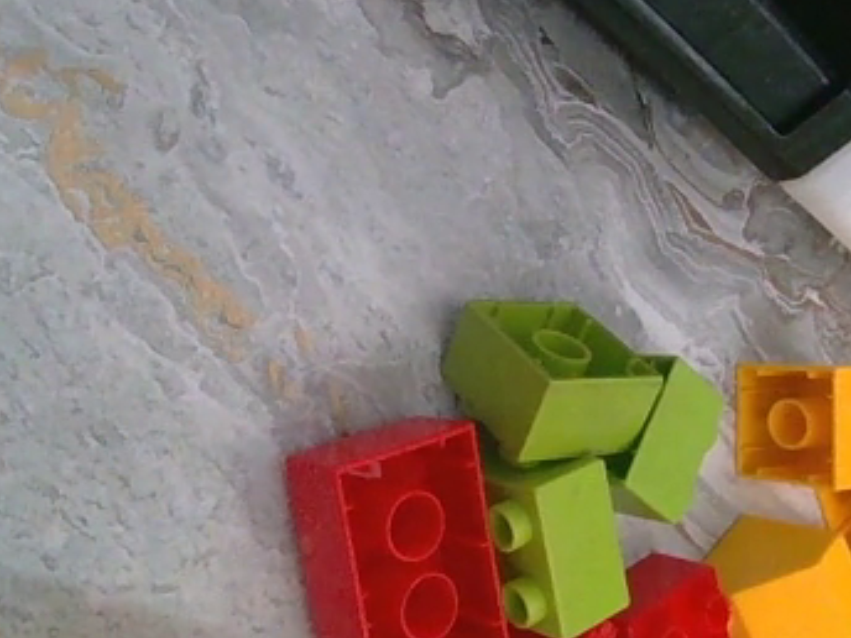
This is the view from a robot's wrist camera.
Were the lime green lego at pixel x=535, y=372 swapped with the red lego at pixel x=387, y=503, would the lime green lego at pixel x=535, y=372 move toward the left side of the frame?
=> yes
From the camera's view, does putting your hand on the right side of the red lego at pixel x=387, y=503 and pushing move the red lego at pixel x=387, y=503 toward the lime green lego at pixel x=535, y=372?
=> no
